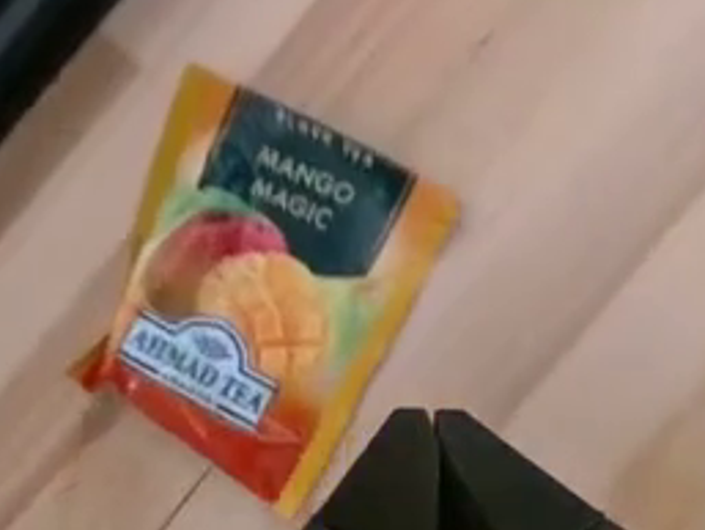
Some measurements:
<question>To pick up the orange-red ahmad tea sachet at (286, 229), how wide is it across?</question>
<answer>2.3 in</answer>
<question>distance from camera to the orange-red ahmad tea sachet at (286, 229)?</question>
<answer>7.4 in</answer>
